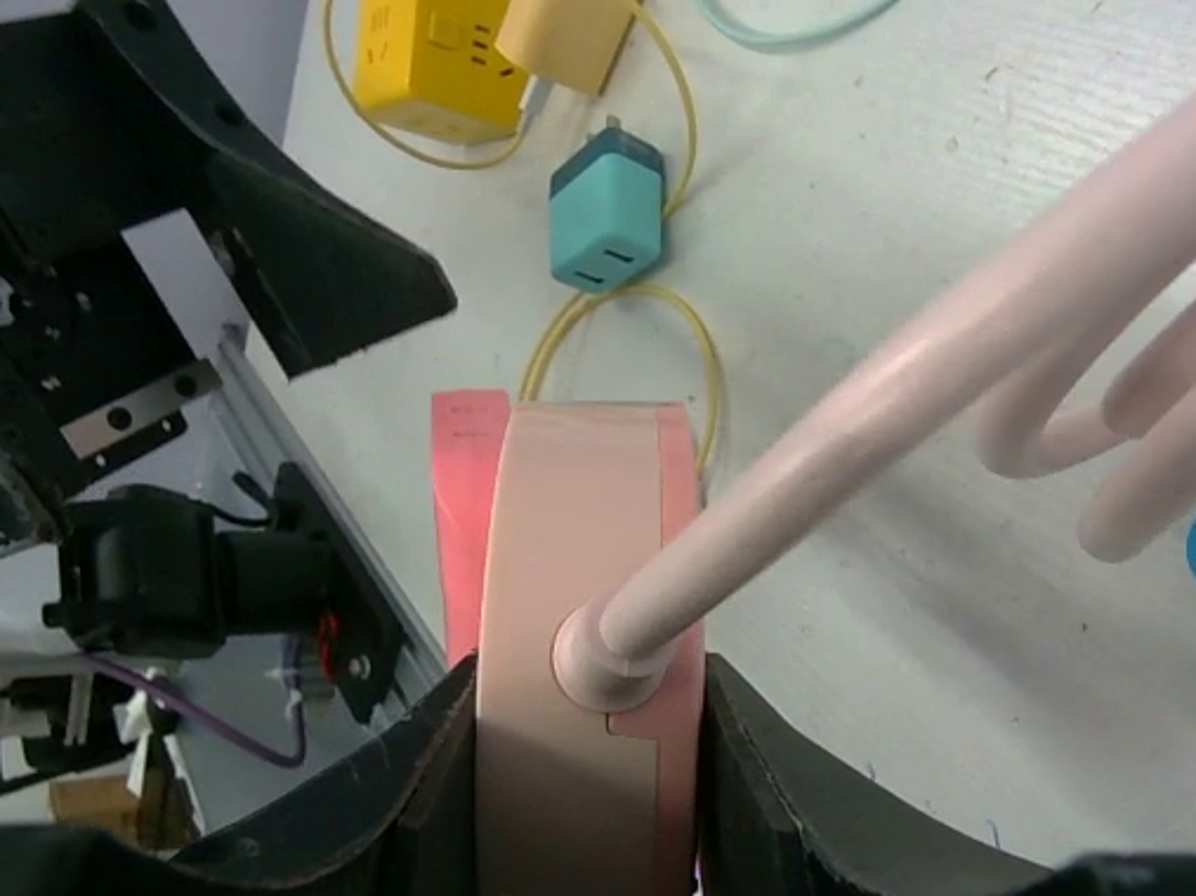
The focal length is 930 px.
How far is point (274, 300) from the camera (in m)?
0.230
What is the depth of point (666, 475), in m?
0.126
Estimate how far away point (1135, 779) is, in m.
0.214
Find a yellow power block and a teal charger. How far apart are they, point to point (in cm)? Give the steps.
Yellow power block: pixel (435, 76), depth ~ 38.1 cm
Teal charger: pixel (609, 187), depth ~ 32.2 cm
Offset in the image plane ~ 10.0 cm
Depth offset = 38.1 - 32.2 = 5.9 cm
Straight-line distance = sqrt(offset in the image plane**2 + depth offset**2) = sqrt(10.0**2 + 5.9**2) = 11.6 cm
